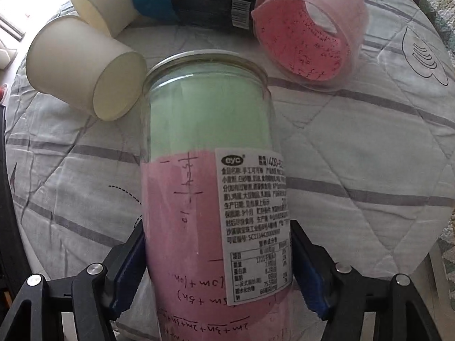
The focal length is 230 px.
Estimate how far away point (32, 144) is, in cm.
17.1
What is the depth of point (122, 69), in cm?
12.4
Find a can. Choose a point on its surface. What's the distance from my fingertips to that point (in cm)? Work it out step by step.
Where the fingertips would meet: at (219, 229), depth ≈ 12.9 cm
Can: at (216, 209), depth ≈ 7.3 cm
Forward = object depth - fingertip depth = 7.3 - 12.9 = -5.6 cm
Right of the fingertips ≈ -0.1 cm
Down from the fingertips ≈ -2.3 cm
Distance = sqrt(forward^2 + right^2 + down^2) = sqrt((-5.6)^2 + (-0.1)^2 + (-2.3)^2) = 6.1 cm
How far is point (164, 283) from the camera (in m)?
0.08
